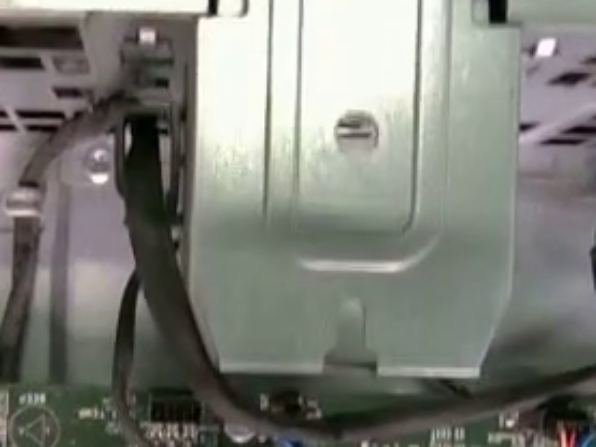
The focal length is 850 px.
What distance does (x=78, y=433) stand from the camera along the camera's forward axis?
198mm

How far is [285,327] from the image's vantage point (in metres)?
0.127

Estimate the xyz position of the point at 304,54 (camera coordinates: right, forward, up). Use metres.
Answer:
(0.000, 0.132, 0.024)

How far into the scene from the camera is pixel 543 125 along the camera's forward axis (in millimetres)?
207

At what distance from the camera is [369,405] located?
0.211 meters

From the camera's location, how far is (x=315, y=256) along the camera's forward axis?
129 millimetres

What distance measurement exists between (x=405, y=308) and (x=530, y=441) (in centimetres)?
10.3

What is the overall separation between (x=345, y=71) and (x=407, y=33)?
0.036 ft

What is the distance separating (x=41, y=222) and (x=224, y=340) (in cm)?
10.8

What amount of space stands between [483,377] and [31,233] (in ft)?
0.405

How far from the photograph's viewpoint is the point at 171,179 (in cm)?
14.3

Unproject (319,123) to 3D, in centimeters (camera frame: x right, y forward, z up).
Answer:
(0.3, 13.1, 1.4)

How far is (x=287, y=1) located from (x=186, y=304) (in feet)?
0.156

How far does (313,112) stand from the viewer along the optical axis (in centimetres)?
13.1

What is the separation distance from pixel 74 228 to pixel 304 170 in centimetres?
10.5

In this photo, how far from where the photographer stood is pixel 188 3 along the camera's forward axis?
133 millimetres

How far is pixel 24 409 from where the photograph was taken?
19.7 centimetres

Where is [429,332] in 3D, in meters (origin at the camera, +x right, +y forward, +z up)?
(0.019, 0.130, -0.016)
